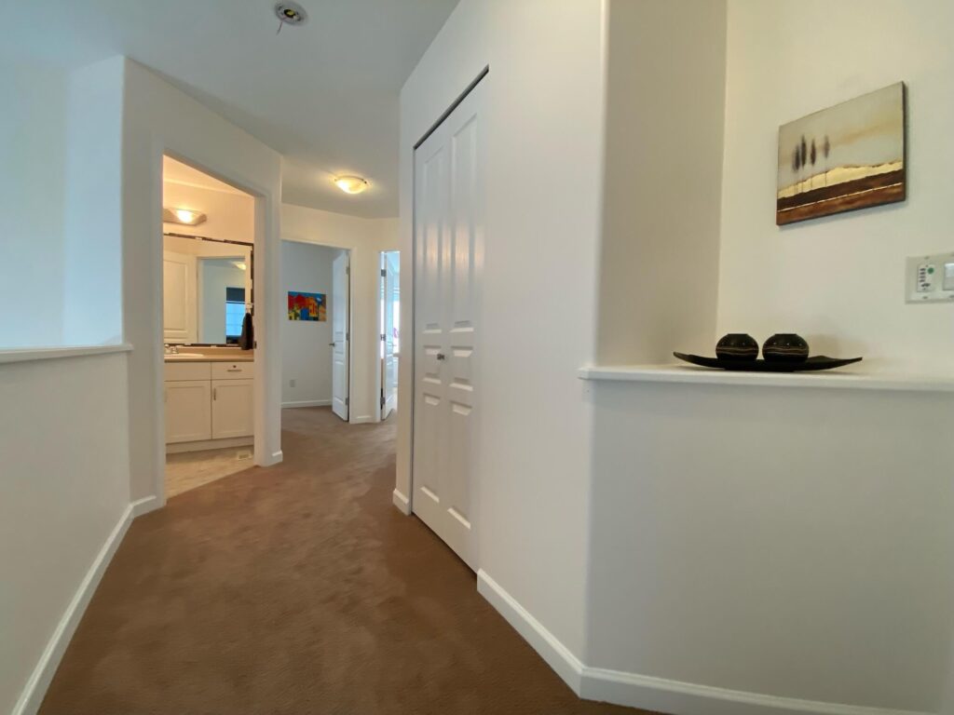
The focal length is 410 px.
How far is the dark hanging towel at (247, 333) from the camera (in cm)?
408.2
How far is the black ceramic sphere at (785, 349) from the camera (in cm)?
107.5
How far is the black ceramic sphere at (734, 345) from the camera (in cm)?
112.4
